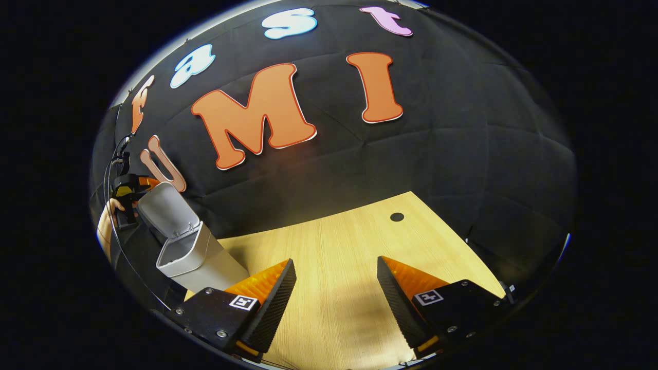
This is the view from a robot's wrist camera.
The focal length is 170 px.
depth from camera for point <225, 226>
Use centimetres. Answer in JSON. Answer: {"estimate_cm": 64.3}
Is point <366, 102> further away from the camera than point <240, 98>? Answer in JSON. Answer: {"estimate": true}
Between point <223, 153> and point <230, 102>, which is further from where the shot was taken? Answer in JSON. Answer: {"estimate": "point <223, 153>"}
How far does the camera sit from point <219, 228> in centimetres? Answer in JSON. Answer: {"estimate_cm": 64.6}
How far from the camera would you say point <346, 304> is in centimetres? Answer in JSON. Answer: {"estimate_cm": 32.9}
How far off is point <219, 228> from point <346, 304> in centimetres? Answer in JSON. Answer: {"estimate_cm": 66.9}
